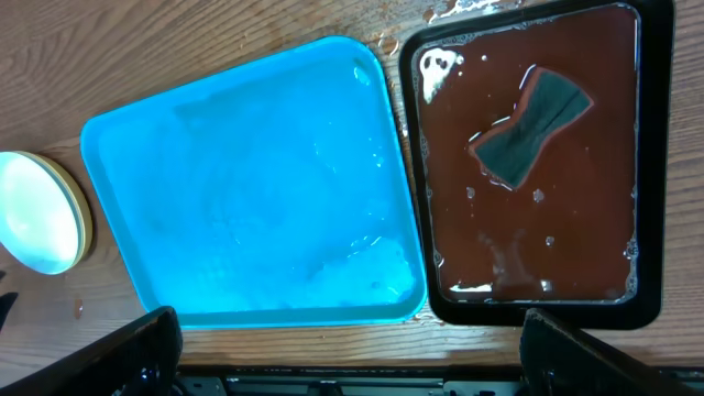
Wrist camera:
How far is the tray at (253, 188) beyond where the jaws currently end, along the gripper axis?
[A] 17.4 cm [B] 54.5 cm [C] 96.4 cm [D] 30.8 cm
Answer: D
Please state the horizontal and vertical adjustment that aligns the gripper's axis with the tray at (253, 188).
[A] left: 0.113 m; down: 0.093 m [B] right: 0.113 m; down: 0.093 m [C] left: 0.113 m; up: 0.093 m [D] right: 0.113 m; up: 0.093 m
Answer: A
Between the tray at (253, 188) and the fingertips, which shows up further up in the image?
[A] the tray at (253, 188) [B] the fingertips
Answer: A
